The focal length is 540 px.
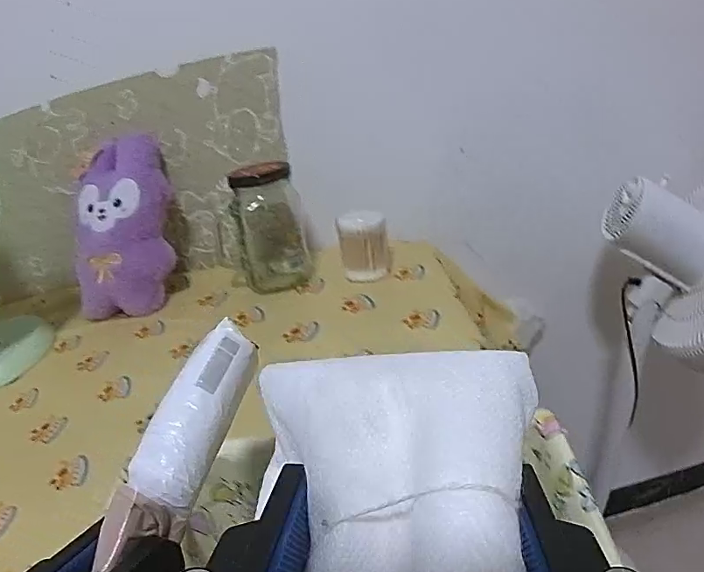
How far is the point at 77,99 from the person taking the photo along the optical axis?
2.063 feet

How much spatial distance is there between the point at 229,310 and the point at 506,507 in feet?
1.77

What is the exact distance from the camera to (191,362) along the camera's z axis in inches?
6.12

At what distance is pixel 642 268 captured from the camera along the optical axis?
68.8cm

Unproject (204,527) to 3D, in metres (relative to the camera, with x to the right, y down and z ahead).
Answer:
(-0.077, 0.118, 0.243)

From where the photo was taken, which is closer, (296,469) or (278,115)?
(296,469)

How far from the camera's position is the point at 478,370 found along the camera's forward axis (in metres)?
0.12

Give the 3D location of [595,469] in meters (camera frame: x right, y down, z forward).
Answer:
(0.480, 0.359, 0.947)

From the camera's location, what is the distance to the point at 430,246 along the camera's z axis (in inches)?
27.87

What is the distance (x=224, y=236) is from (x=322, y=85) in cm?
24.0

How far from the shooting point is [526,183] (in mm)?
725

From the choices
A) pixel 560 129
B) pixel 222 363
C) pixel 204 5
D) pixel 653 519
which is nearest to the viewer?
pixel 222 363

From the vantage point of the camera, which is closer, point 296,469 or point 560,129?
point 296,469

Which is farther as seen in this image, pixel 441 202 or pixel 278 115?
pixel 441 202

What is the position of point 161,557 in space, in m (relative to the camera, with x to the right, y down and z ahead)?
(-0.050, 0.067, 0.118)

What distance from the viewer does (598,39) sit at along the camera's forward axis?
0.64 metres

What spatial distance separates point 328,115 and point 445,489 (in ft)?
2.09

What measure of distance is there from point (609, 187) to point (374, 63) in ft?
1.27

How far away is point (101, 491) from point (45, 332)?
1.098 feet

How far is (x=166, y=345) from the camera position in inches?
21.46

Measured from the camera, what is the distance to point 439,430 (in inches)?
4.14

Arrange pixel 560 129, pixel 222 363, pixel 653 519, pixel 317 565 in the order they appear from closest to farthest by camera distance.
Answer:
pixel 317 565, pixel 222 363, pixel 560 129, pixel 653 519

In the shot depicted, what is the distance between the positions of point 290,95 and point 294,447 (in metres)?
0.61
